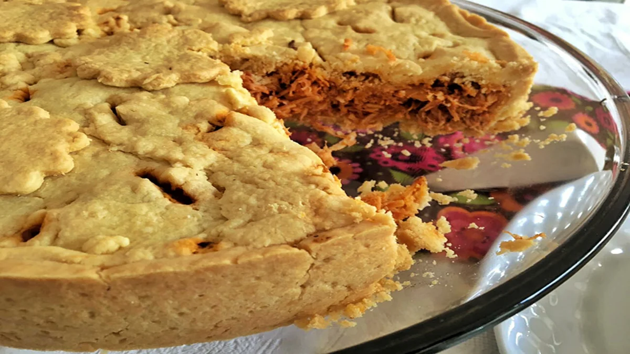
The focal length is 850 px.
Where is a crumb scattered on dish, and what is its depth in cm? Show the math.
Location: (518, 243)
Edges: (496, 252), (546, 235)
Span in the image = sqrt((546 - 496)^2 + (252 - 235)^2) = 53 px
True span: about 2.4 cm
Distance from the camera = focal length * true span / span in the image = 850 * 2.4 / 53 = 38.5 cm
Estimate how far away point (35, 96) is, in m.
0.427
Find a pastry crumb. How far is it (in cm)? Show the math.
Location: (400, 199)
Edges: (361, 200), (430, 196)
Span in the image = sqrt((430 - 361)^2 + (200 - 196)^2) = 69 px
True span: about 3.4 cm
Distance from the camera = focal length * true span / span in the image = 850 * 3.4 / 69 = 41.9 cm
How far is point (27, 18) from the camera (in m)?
0.490
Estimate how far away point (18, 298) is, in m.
0.329
